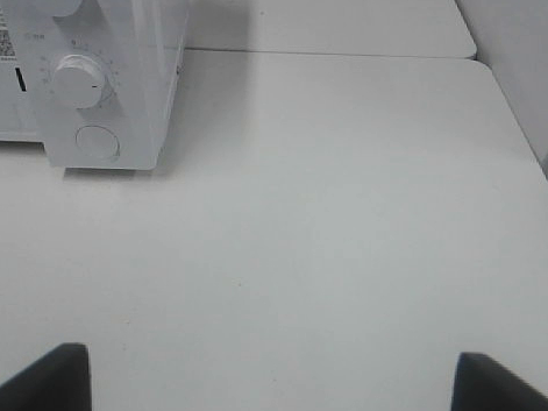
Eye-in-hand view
Query: In which horizontal direction in the image should the gripper be moved to increase its clearance from the microwave at pixel (59,63)?
Result: right
Query: what's the camera-frame offset from the round button at pixel (98,142) to the microwave at pixel (59,63) (left/right, up/down, forward/back)? Give it in millimeters. Use signs: + is right and down and forward.
Result: -11, -50, -55
Query: In this view, is the dial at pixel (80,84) located to the right of the fingertips? (yes/no)
Result: no
